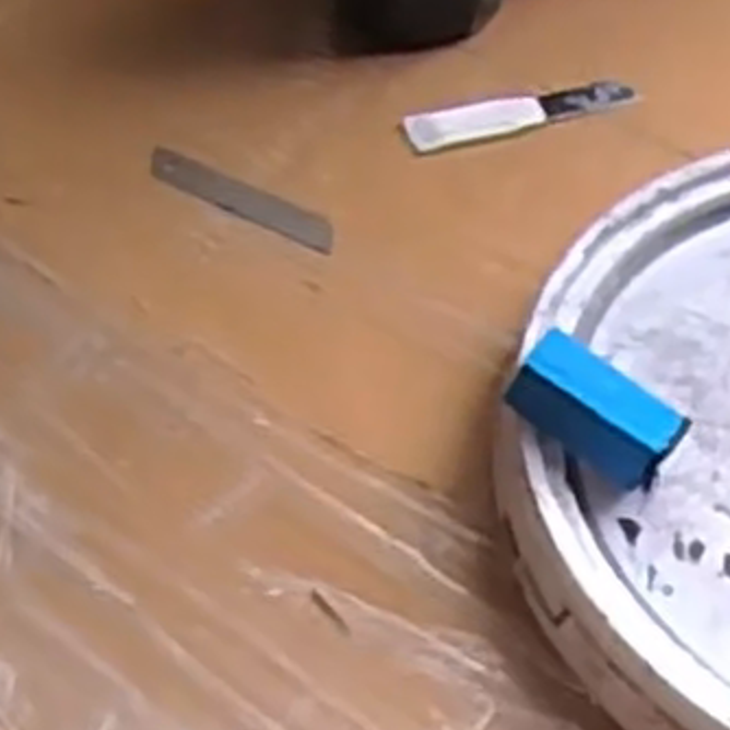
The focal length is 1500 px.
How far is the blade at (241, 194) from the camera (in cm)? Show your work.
Edge pixels: (150, 158), (332, 239)
True size ≈ 8.8 cm
Size in pixels = √((332 − 150)² + (239 − 158)²) = 199 px
Depth = focal length × true size / size in pixels = 1500 × 8.8 / 199 = 66.3 cm
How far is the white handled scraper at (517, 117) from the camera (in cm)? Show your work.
Edge pixels: (404, 138), (634, 90)
True size ≈ 10.8 cm
Size in pixels = √((634 − 404)² + (138 − 90)²) = 235 px
Depth = focal length × true size / size in pixels = 1500 × 10.8 / 235 = 68.9 cm
